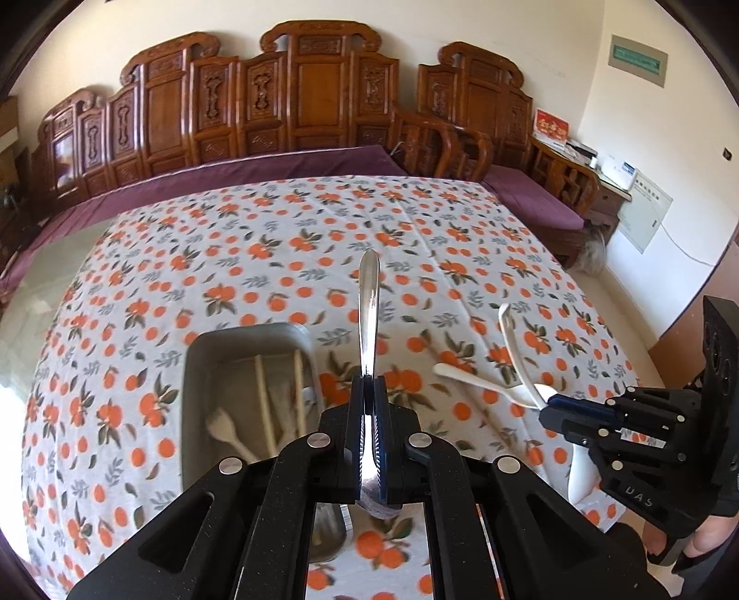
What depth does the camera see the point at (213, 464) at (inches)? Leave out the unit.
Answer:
8.2
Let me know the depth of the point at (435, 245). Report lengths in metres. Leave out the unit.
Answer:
0.463
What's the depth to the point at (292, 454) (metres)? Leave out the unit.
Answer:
0.073
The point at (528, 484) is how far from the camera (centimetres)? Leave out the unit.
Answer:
5.6
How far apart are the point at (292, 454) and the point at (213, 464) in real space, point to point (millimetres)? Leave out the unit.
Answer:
208
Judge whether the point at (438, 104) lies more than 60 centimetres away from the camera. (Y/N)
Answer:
Y
